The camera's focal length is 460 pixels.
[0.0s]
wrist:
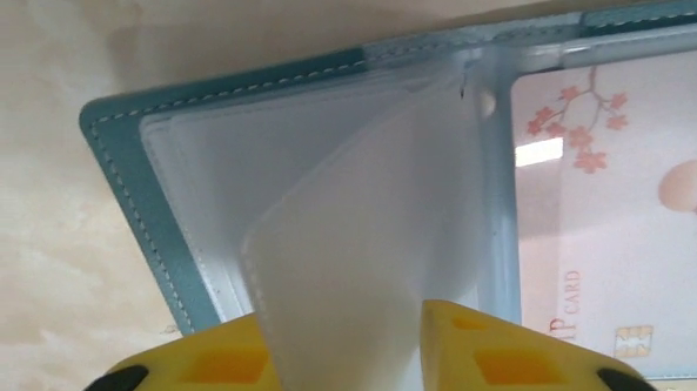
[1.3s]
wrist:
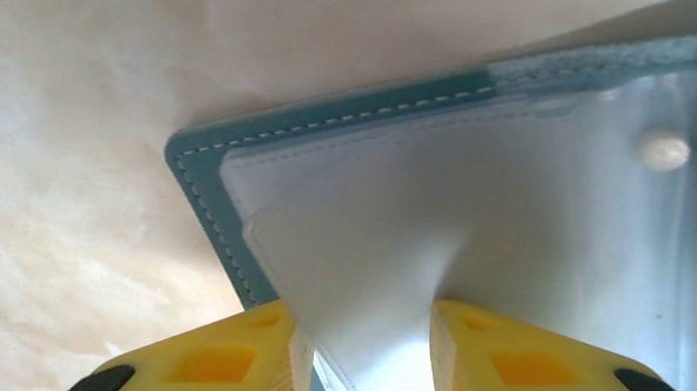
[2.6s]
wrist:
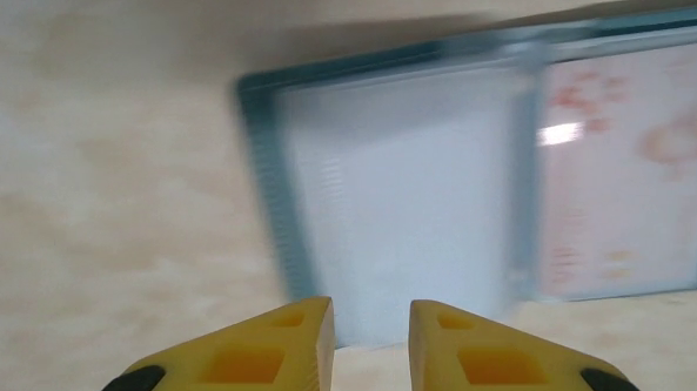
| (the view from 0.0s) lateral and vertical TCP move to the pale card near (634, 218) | Right 58 millimeters; up 15 millimeters |
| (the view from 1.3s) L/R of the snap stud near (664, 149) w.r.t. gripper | Right |
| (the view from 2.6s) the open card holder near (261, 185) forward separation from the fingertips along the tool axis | 62 millimeters |
